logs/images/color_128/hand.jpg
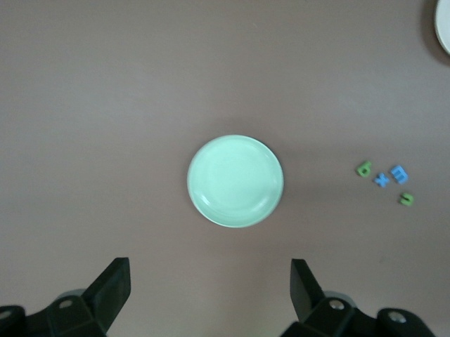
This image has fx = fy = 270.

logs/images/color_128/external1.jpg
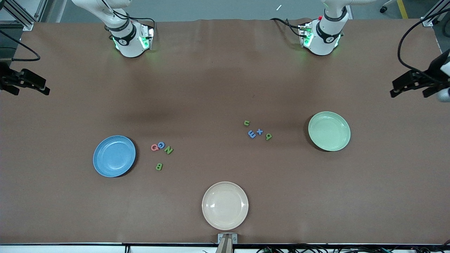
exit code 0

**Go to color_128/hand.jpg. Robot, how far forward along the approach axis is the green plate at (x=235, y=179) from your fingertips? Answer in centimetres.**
about 43.5 cm

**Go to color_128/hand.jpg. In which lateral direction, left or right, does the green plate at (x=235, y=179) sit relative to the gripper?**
right

